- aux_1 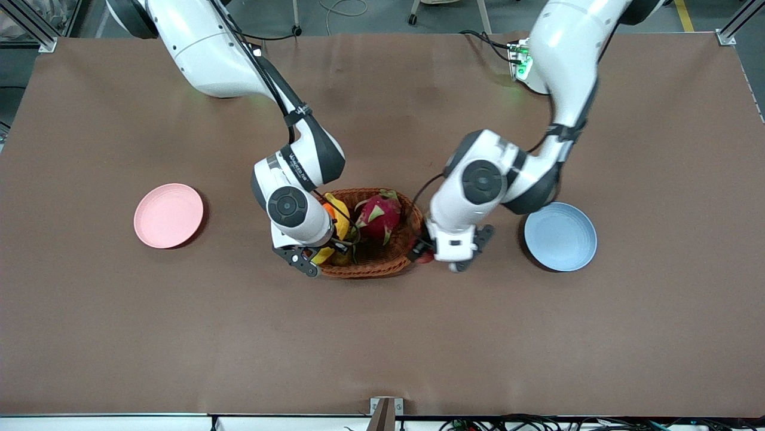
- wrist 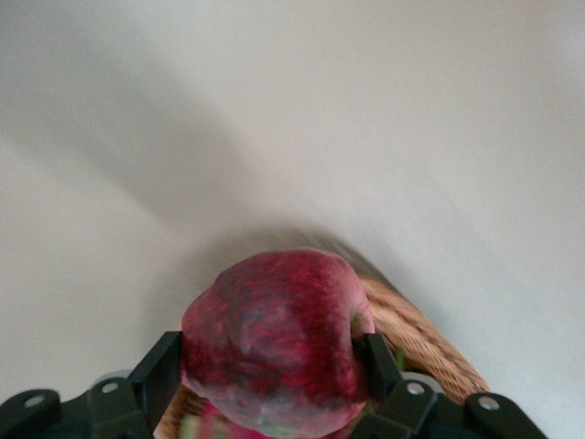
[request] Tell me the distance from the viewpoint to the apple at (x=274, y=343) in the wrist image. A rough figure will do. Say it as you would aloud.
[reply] twelve centimetres
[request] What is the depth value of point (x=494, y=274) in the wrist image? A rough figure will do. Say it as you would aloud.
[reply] thirty-four centimetres
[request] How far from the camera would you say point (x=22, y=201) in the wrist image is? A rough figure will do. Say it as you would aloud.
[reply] twenty-eight centimetres
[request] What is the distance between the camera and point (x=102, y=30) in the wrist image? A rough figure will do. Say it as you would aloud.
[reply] twenty-five centimetres
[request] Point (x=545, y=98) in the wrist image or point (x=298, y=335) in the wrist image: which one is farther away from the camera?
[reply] point (x=545, y=98) in the wrist image
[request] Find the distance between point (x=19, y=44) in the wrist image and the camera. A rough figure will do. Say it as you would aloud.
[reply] twenty-five centimetres
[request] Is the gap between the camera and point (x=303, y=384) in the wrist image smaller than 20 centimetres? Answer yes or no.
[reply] yes
